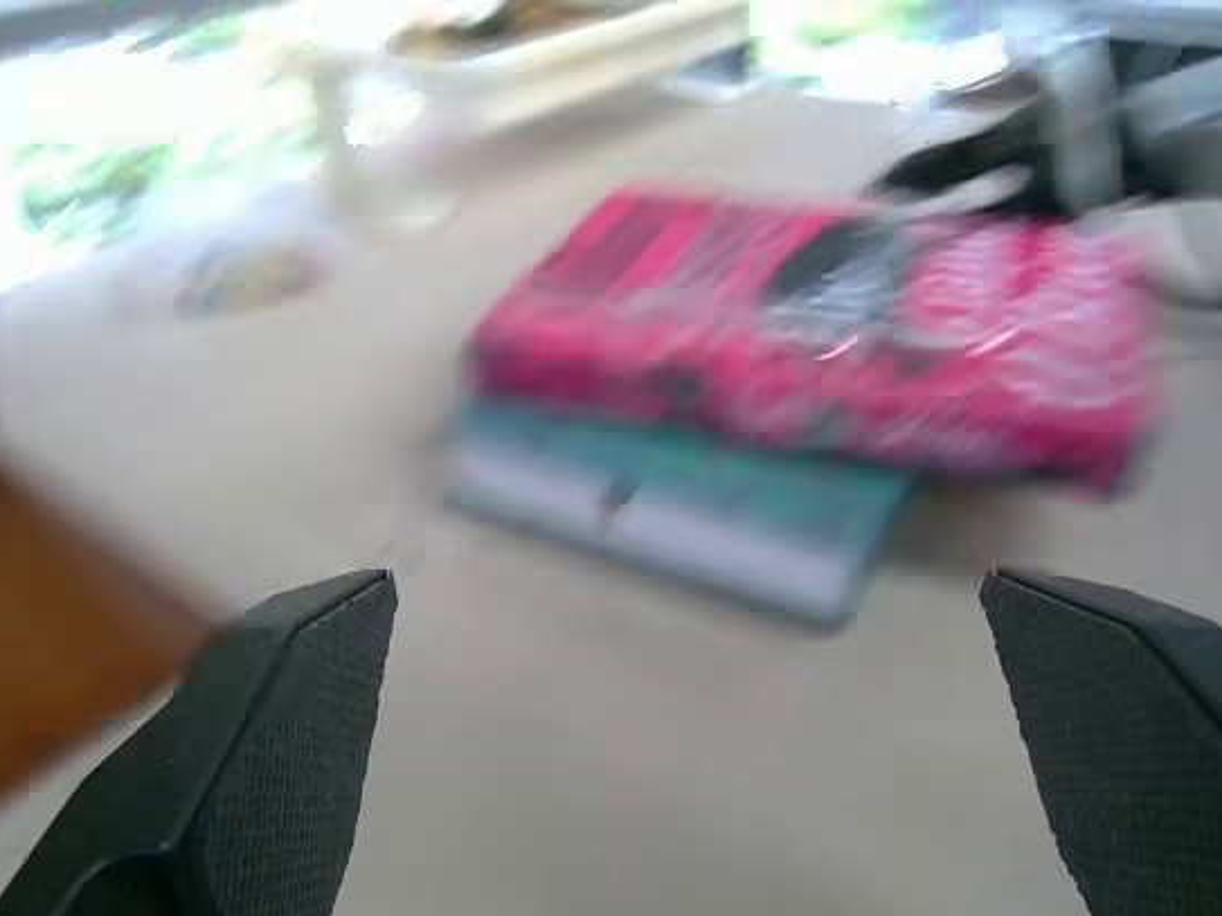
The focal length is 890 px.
need width of the teal-blue book
In centimetres, please. Roughly is fine. Reply in plain English. -> Something like 5 centimeters.
